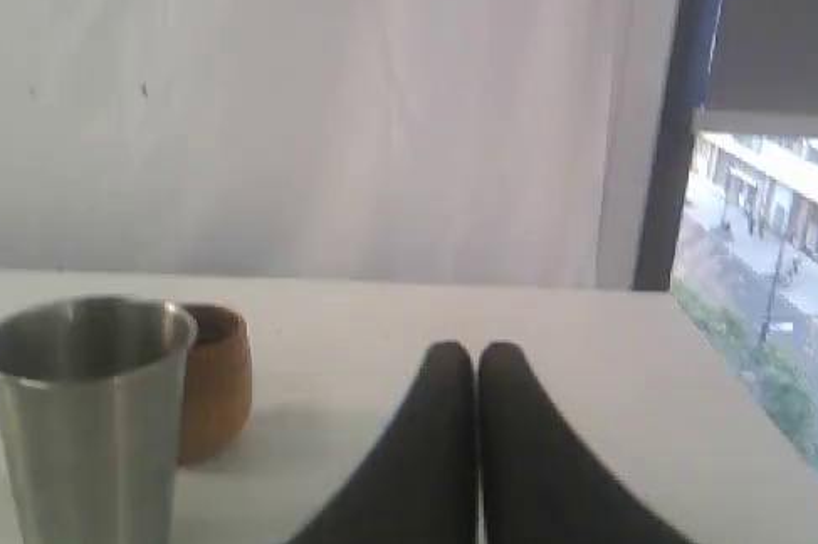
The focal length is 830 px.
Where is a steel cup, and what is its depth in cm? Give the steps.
Position in the image: (84, 445)
Edges: (0, 436), (176, 460)
Apparent span = √((176 − 0)² + (460 − 436)²) = 178 px
True span ≈ 8.5 cm
Distance from the camera = focal length × true span / apparent span = 830 × 8.5 / 178 = 39.6 cm
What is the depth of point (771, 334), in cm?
115.7
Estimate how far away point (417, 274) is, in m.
0.904
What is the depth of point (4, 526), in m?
0.443
